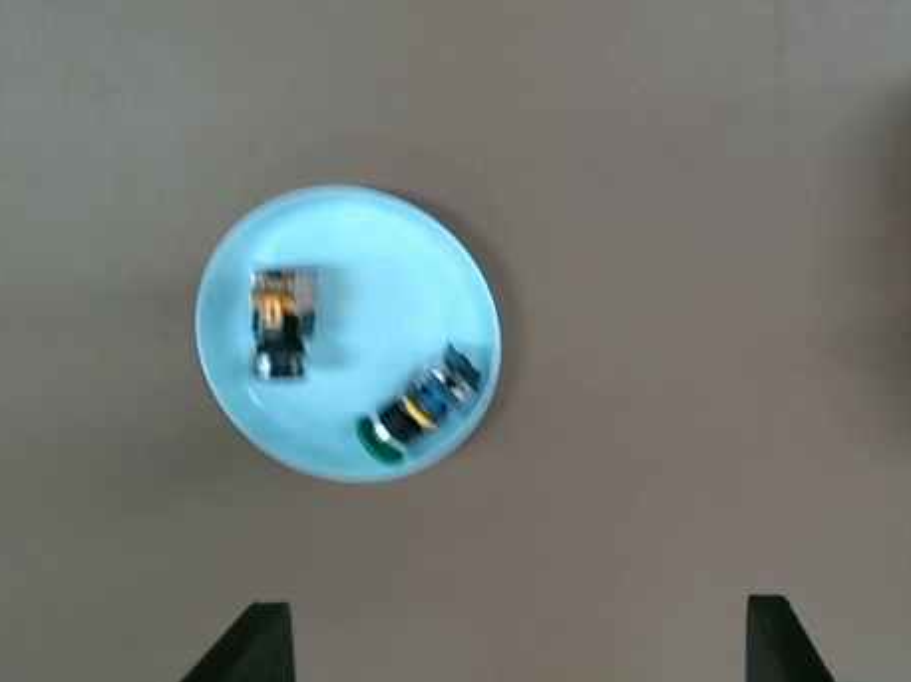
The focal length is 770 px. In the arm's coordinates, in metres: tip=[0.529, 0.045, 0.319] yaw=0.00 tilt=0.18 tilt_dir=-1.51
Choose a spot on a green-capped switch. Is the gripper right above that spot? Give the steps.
Green-capped switch: at (416, 416)
Where the gripper would land: (549, 284)
Offset right in the image ≈ -0.082 m
Offset up in the image ≈ -0.071 m
Image right, in the arm's axes = (cos(yaw), sin(yaw)) = (cos(0.00), sin(0.00)) = (1.000, 0.000)
Image up, in the arm's axes = (-sin(yaw), cos(yaw)) = (0.000, 1.000)
Move = offset right · image right + offset up · image up = -0.082 · (1.000, 0.000) + (-0.071) · (0.000, 1.000) = (-0.082, -0.071) m
Target = tip + move = (0.529, 0.045) + (-0.082, -0.071) = (0.447, -0.026) m
Length of the move = √((-0.082)² + (-0.071)²) = 0.108 m
Lined up (within 0.02 m)? 0.108 ≥ 0.02, so no
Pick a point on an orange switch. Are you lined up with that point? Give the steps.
Orange switch: at (285, 321)
Where the gripper would land: (549, 284)
Offset right in the image ≈ -0.154 m
Offset up in the image ≈ -0.010 m
Image right, in the arm's axes = (cos(yaw), sin(yaw)) = (cos(0.00), sin(0.00)) = (1.000, 0.000)
Image up, in the arm's axes = (-sin(yaw), cos(yaw)) = (0.000, 1.000)
Move = offset right · image right + offset up · image up = -0.154 · (1.000, 0.000) + (-0.010) · (0.000, 1.000) = (-0.154, -0.010) m
Target = tip + move = (0.529, 0.045) + (-0.154, -0.010) = (0.375, 0.035) m
Length of the move = √((-0.154)² + (-0.010)²) = 0.154 m
Lined up (within 0.02 m)? 0.154 ≥ 0.02, so no
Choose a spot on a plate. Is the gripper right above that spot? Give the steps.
Plate: at (378, 287)
Where the gripper would land: (549, 284)
Offset right in the image ≈ -0.106 m
Offset up in the image ≈ 0.001 m
Image right, in the arm's axes = (cos(yaw), sin(yaw)) = (cos(0.00), sin(0.00)) = (1.000, 0.000)
Image up, in the arm's axes = (-sin(yaw), cos(yaw)) = (0.000, 1.000)
Move = offset right · image right + offset up · image up = -0.106 · (1.000, 0.000) + 0.001 · (0.000, 1.000) = (-0.106, 0.001) m
Target = tip + move = (0.529, 0.045) + (-0.106, 0.001) = (0.423, 0.046) m
Length of the move = √((-0.106)² + 0.001²) = 0.106 m
Lined up (within 0.02 m)? 0.106 ≥ 0.02, so no
